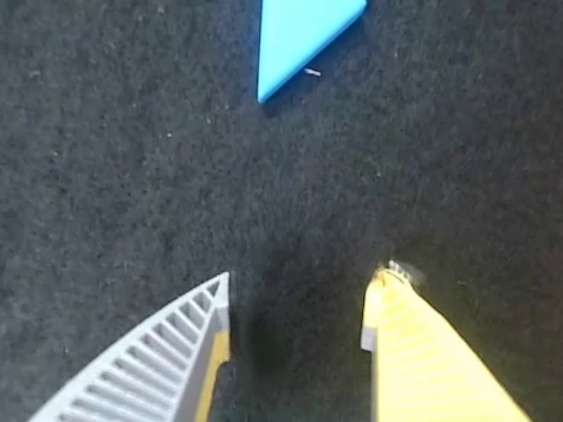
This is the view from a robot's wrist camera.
Tell me the distance from the viewpoint to the point at column 261, row 216. -> 138 mm.
What distance separates the point at column 38, row 339 from the camera? -> 138 mm.
Using depth, how far is the point at column 193, row 203 from the point at column 234, row 127? -> 22 mm.
Tell me the distance from the viewpoint to the point at column 279, row 234. -> 138 mm.
Distance, the point at column 233, row 197 to the point at column 57, row 1? -> 68 mm.
